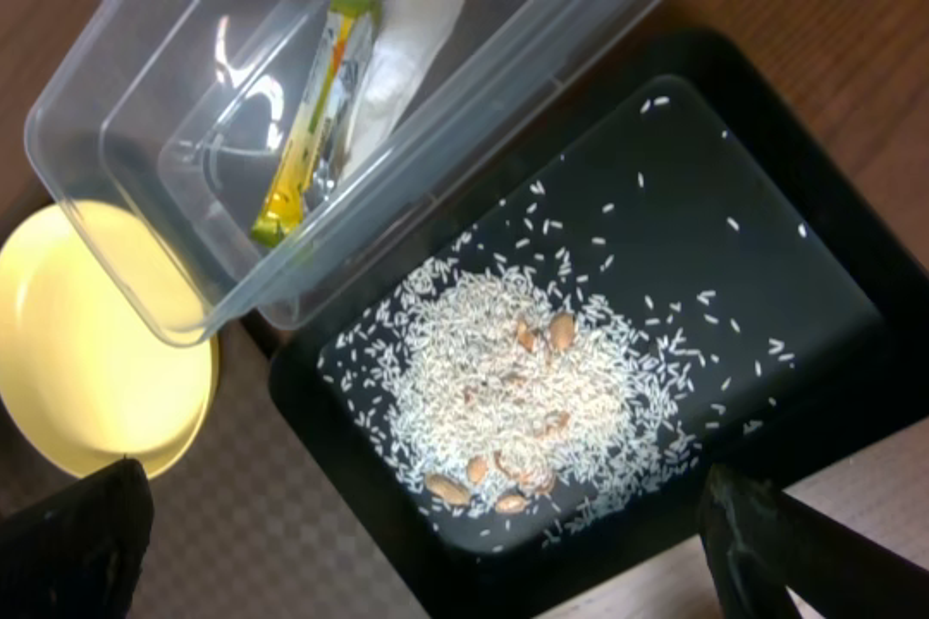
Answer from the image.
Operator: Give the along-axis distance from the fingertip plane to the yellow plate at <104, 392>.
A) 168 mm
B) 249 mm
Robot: B
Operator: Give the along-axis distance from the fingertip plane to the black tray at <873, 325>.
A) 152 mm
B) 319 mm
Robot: A
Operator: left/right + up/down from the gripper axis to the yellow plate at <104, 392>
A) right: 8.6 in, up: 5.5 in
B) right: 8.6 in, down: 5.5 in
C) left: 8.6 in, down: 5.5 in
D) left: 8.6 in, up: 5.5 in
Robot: C
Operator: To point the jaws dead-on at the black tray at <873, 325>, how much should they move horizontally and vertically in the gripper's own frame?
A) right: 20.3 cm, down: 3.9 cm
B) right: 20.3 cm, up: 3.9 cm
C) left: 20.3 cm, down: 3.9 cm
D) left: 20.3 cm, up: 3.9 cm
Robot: A
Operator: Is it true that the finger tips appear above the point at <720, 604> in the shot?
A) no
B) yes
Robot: B
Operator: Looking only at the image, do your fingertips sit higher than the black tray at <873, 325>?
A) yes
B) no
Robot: B
